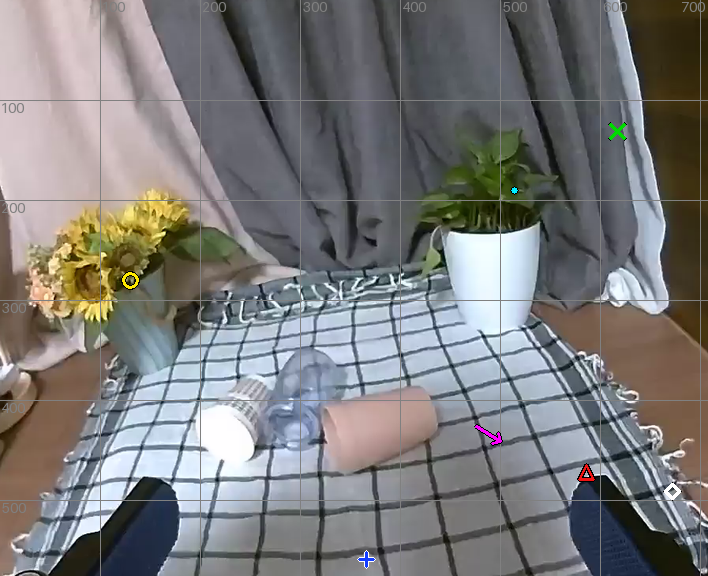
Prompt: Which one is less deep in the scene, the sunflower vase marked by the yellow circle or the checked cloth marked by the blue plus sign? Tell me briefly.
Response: The checked cloth, by the look of it.

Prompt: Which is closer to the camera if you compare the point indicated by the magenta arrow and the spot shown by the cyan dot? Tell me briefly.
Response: The point indicated by the magenta arrow is in front.

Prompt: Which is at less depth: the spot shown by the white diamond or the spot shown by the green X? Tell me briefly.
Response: Closer: the spot shown by the white diamond

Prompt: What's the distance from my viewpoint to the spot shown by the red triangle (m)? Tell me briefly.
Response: About 0.41 m from the camera.

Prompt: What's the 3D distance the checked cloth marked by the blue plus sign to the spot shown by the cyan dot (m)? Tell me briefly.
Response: Close to 0.47 m.

